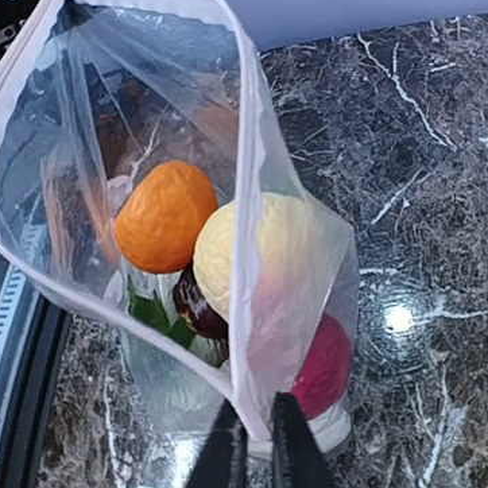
Input: Is the separation between the orange seen at (159,223) and the tool tip below 28 centimeters? Return a boolean.
Output: true
